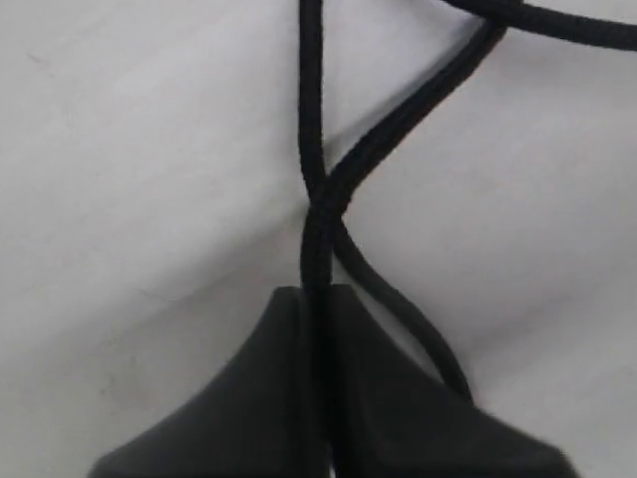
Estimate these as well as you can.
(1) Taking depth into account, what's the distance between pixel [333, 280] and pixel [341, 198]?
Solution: That's roughly 2.7 cm.
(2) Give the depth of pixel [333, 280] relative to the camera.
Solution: I'd say 16.7 cm.
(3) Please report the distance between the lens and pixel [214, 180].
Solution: Looks like 16.1 cm.
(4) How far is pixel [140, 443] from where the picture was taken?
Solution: Estimated at 6.2 cm.
